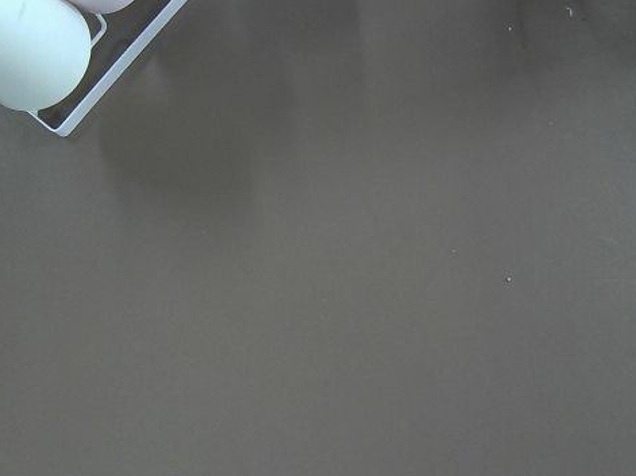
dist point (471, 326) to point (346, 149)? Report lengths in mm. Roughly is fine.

Approx. 153 millimetres.

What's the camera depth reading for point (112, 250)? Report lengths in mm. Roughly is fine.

Approx. 457 millimetres.

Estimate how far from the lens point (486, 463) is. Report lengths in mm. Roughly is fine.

Approx. 415 millimetres.

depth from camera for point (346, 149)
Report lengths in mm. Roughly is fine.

Approx. 452 millimetres.

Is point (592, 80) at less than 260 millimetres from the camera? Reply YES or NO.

NO.

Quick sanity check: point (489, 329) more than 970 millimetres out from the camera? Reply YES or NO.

NO.

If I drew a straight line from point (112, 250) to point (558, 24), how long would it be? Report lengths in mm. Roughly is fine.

Approx. 363 millimetres.

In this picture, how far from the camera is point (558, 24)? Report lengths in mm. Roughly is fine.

Approx. 450 millimetres.

